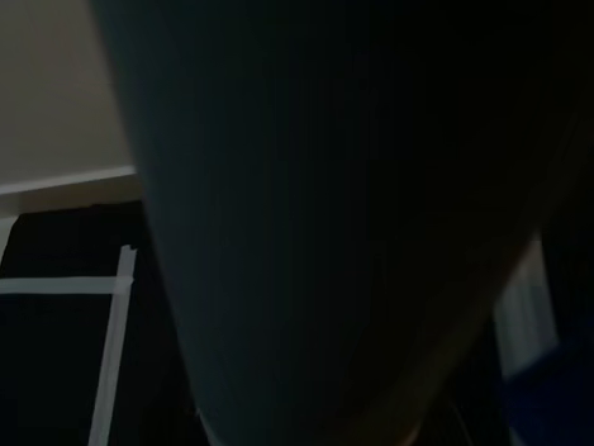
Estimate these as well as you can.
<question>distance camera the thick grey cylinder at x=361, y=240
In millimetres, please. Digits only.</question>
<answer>46</answer>
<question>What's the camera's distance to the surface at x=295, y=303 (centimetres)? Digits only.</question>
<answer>4.8</answer>
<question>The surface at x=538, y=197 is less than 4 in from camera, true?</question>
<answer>Yes</answer>
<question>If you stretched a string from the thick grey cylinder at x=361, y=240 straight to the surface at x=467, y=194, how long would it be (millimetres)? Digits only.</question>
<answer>10</answer>
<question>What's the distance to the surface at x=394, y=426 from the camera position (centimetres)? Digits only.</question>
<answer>6.0</answer>
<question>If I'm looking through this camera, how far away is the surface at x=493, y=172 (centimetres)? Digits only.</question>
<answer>4.4</answer>
